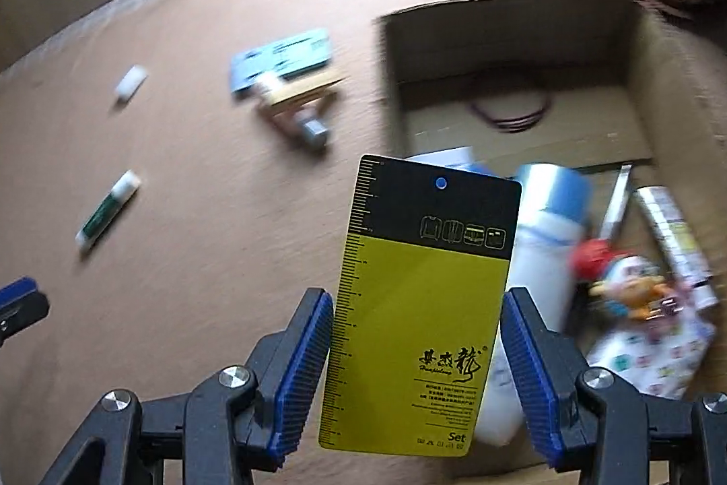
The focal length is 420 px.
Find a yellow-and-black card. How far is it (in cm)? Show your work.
Location: (425, 263)
Opposite edges: (336, 299), (496, 326)
Span in pixels = √((496 - 336)² + (326 - 299)²) = 162 px
Actual span ≈ 4.6 cm
Distance from the camera = focal length × actual span / span in pixels = 420 × 4.6 / 162 = 11.9 cm
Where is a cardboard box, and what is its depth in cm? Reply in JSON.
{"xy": [623, 98], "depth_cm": 34.7}
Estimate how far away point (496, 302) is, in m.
0.113
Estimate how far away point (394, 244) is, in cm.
11.4
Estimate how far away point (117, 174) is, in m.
0.367
